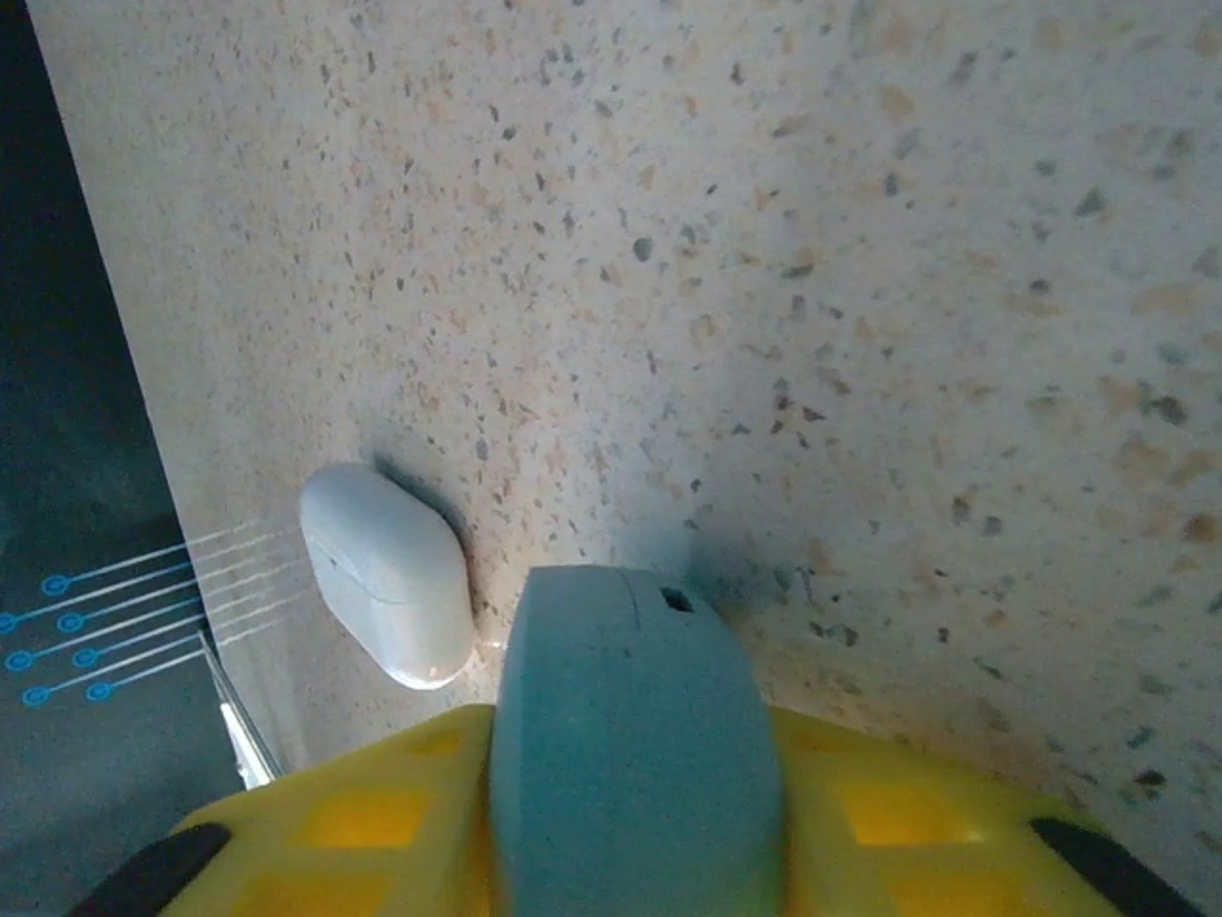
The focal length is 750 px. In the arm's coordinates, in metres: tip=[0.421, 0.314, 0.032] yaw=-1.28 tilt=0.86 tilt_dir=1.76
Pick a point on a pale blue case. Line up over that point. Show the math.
Pale blue case: at (634, 734)
Spot straight below the gripper: (736, 673)
Error right in the image ≈ 0.015 m (measured parallel to the ground, though from here the point appears left of the landing spot)
Error up in the image ≈ 0.018 m (measured parallel to the ground, though from here the point appears below the landing spot)
Image right, in the arm's axes = (cos(yaw), sin(yaw)) = (cos(-1.28), sin(-1.28)) = (0.287, -0.958)
Image up, in the arm's axes = (-sin(yaw), cos(yaw)) = (0.958, 0.287)
Move = error right × image right + error up × image up = 0.015 × (0.287, -0.958) + 0.018 × (0.958, 0.287) = (0.022, -0.009) m
New position = tip + move = (0.421, 0.314) + (0.022, -0.009) = (0.443, 0.305) m
Distance to move = √(0.022² + (-0.009)²) = 0.024 m
Lined up to begin with (within 0.02 m)? 0.024 ≥ 0.02, so no
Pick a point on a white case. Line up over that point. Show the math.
White case: at (386, 575)
Spot straight below the gripper: (736, 673)
Error right in the image ≈ -0.079 m
Error up in the image ≈ -0.011 m (measured parallel to the ground, though from here the point appears above the landing spot)
Image right, in the arm's axes = (cos(yaw), sin(yaw)) = (cos(-1.28), sin(-1.28)) = (0.287, -0.958)
Image up, in the arm's axes = (-sin(yaw), cos(yaw)) = (0.958, 0.287)
Move = error right × image right + error up × image up = -0.079 × (0.287, -0.958) + (-0.011) × (0.958, 0.287) = (-0.033, 0.073) m
New position = tip + move = (0.421, 0.314) + (-0.033, 0.073) = (0.388, 0.387) m
Distance to move = √((-0.033)² + 0.073²) = 0.080 m
Lined up to begin with (within 0.02 m)? 0.080 ≥ 0.02, so no
